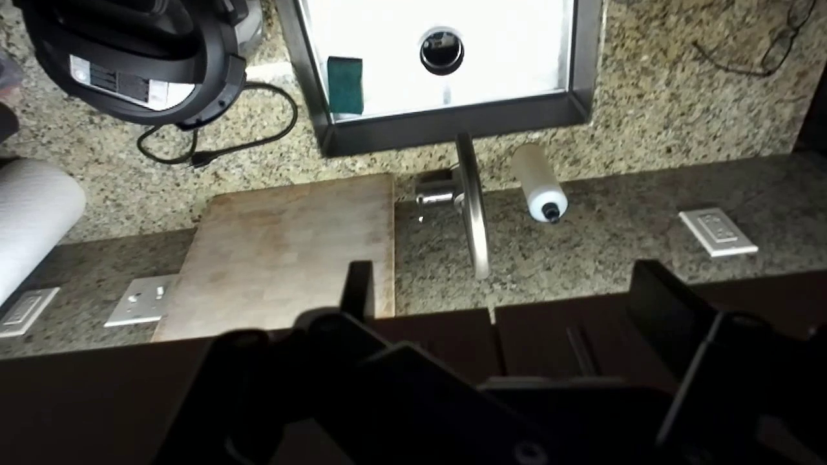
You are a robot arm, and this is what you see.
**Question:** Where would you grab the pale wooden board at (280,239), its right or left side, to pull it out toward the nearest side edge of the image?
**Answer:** left

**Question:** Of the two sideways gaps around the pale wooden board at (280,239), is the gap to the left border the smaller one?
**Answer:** yes

